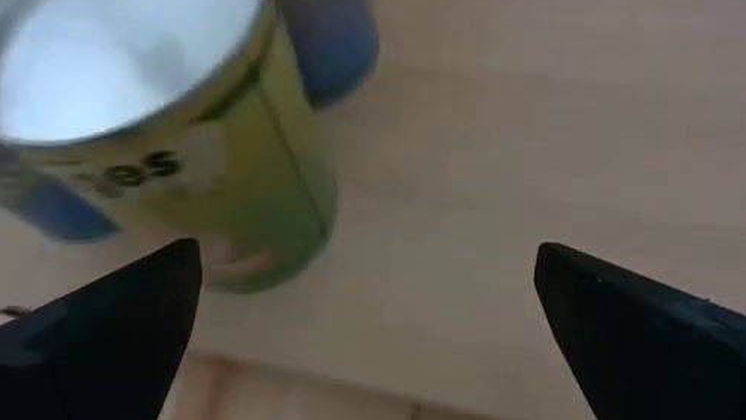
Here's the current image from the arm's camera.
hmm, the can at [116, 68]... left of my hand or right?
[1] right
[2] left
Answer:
2
